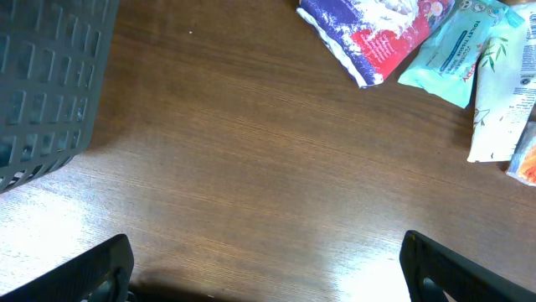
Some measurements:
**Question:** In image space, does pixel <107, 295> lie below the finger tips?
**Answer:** Yes.

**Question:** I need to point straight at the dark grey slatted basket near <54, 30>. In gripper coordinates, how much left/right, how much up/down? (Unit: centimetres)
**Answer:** It's 18.1 centimetres to the left and 6.4 centimetres up in the gripper's frame.

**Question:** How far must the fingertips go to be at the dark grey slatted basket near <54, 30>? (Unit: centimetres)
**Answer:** That's about 26.2 centimetres.

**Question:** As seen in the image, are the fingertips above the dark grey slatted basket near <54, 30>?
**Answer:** No.

